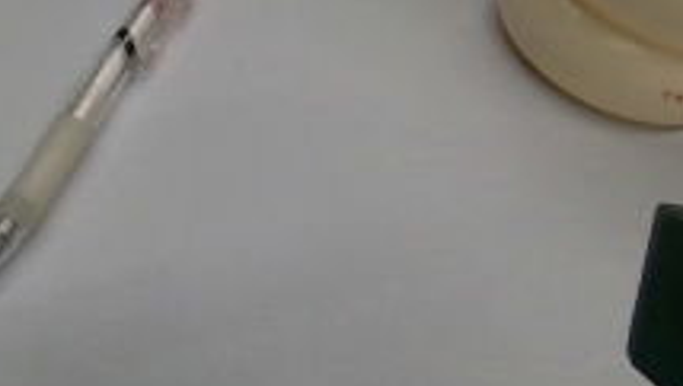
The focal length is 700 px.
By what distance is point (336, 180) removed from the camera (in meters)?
0.216

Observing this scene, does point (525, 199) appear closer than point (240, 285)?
No

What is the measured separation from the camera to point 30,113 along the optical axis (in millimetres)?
201

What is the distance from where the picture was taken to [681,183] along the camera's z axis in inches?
10.10

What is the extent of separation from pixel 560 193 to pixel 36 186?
6.45 inches

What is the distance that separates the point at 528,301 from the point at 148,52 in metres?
0.142

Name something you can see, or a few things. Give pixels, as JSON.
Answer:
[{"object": "clear pen", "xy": [90, 106]}]

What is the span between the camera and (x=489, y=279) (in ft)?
0.680

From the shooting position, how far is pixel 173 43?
23.6 cm

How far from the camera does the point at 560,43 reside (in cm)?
25.6

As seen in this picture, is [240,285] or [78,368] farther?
[240,285]

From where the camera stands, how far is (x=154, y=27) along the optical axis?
23.0 centimetres

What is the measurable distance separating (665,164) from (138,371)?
0.199 m

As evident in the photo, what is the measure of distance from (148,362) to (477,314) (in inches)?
3.61

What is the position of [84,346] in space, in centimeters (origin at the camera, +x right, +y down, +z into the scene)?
(-6.2, 3.7, 16.0)

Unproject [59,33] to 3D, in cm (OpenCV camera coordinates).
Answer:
(-9.5, -5.3, 22.5)

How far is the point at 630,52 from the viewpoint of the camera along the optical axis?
24.5 cm

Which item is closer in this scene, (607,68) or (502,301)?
(502,301)
